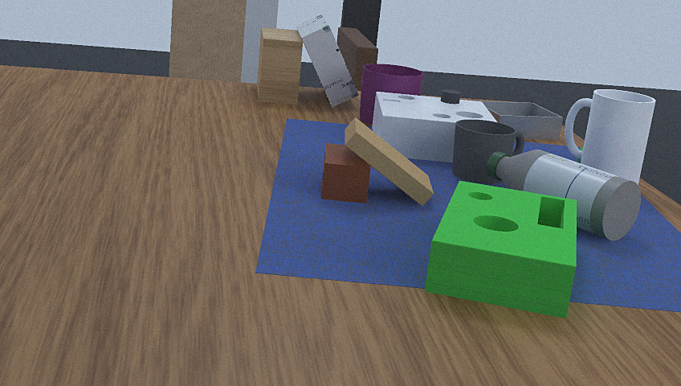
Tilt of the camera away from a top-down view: 72 deg
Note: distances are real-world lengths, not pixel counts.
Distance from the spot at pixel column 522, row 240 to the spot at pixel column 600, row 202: 17.3 cm
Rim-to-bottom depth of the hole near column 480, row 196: 0.6 cm
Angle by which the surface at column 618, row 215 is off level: 90 deg
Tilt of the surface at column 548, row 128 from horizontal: 90 deg
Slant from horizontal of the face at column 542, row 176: 62 deg
